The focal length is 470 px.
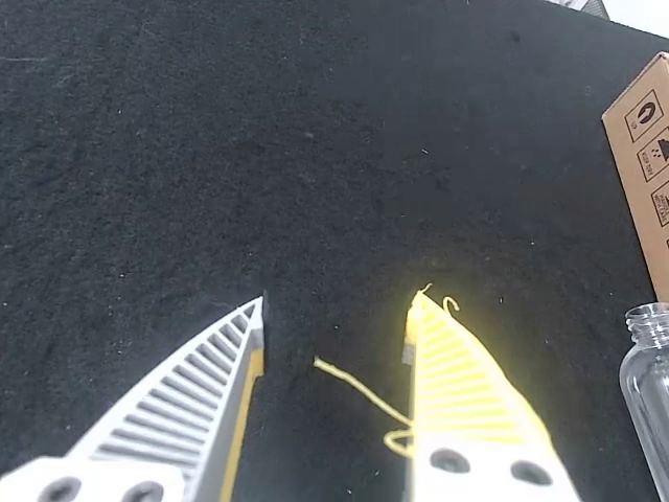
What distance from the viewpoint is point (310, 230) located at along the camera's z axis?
0.22 m

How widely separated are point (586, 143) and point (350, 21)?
166 mm

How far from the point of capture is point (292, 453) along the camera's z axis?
0.17m

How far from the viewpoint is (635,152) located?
278mm

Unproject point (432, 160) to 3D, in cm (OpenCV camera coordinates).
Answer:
(5.9, -4.5, 25.7)

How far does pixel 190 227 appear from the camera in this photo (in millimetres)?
205

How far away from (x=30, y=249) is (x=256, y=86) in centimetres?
13.7

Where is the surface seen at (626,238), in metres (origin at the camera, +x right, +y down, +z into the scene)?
(0.163, -0.003, 0.257)

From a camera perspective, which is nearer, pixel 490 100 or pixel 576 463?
pixel 576 463

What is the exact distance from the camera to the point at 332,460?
0.17 metres

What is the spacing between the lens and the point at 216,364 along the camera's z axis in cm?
9.9

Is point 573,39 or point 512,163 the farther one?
point 573,39

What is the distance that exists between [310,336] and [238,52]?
0.17 meters

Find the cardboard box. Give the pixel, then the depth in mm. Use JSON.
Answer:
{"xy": [638, 173], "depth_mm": 272}

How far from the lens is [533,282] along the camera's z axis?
0.23 m

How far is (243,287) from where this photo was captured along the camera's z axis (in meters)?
0.20

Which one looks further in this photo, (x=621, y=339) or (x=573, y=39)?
(x=573, y=39)
